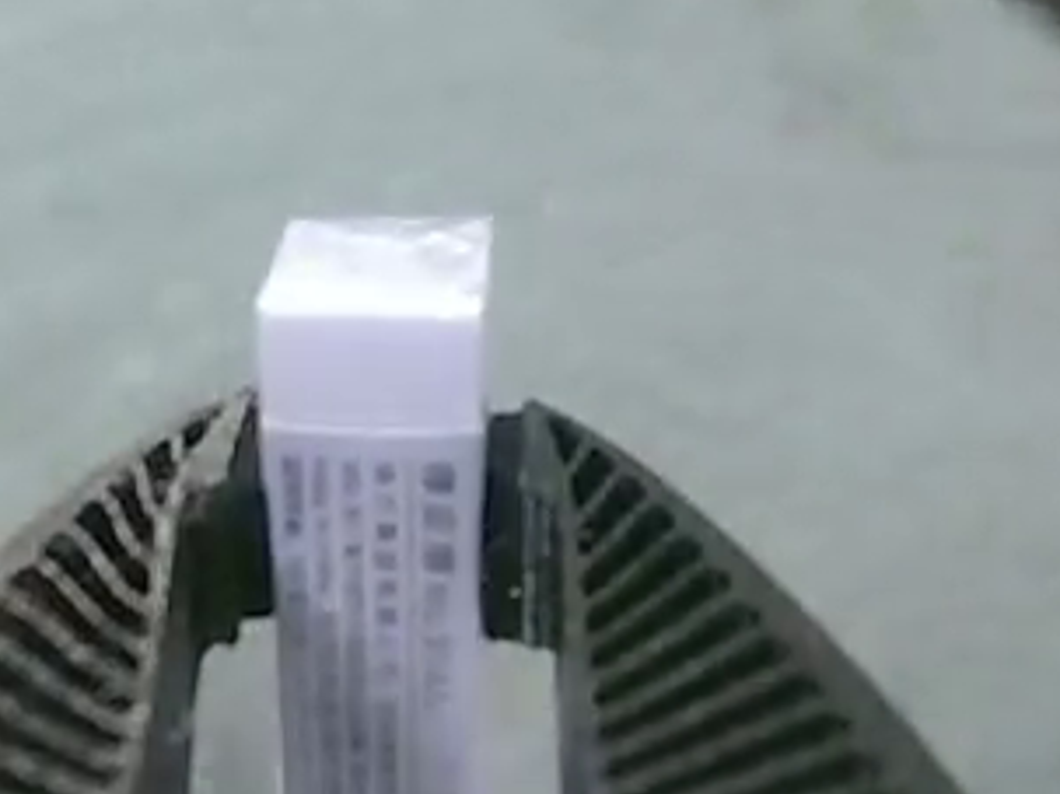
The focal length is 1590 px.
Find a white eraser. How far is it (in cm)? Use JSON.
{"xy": [372, 306], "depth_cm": 12.6}
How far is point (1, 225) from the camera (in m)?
0.387
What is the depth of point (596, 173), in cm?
42.5
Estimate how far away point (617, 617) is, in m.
0.108
